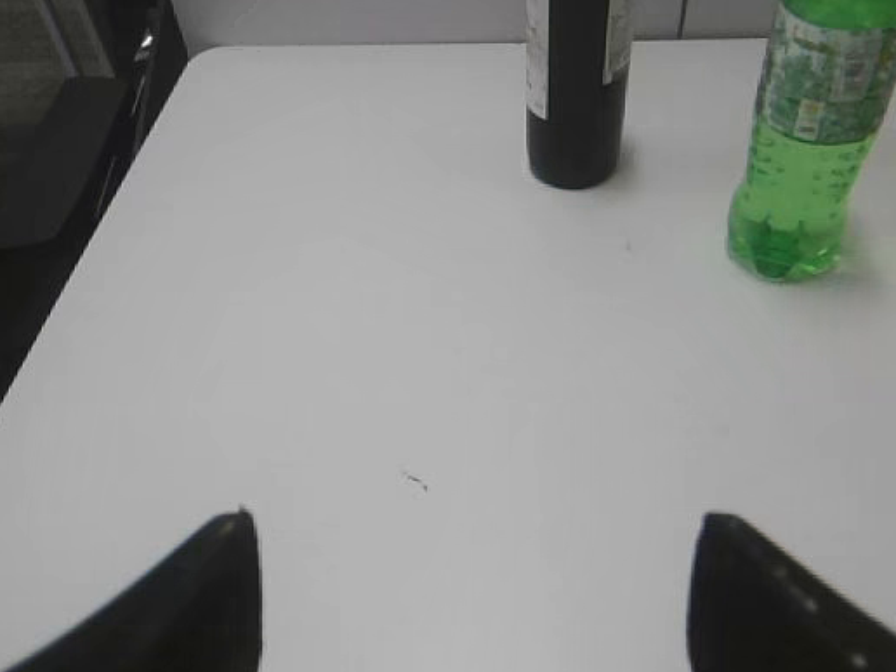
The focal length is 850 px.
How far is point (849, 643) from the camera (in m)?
0.08
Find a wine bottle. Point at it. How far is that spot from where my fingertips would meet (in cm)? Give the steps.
Where the fingertips would meet: at (472, 581), depth: about 12.0 cm
Wine bottle: at (577, 63), depth: about 46.4 cm
Ahead = object depth - fingertip depth = 46.4 - 12.0 = 34.4 cm
Right of the fingertips: about 6.3 cm
Down from the fingertips: about -18.9 cm
Straight-line distance = sqrt(ahead^2 + right^2 + down^2) = sqrt(34.4^2 + 6.3^2 + (-18.9)^2) = 39.8 cm
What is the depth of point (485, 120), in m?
0.58
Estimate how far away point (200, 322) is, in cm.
45.2
